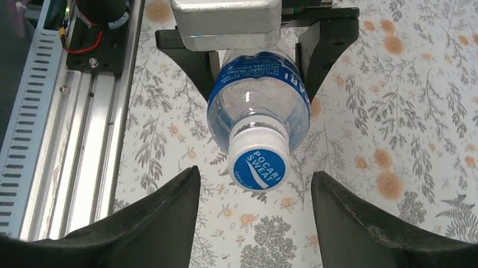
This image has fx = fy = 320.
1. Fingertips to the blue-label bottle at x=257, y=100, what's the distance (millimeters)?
47 mm
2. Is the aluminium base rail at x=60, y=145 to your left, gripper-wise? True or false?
true
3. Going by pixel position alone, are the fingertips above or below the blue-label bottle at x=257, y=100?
below
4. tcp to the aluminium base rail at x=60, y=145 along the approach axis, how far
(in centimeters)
16.5 cm
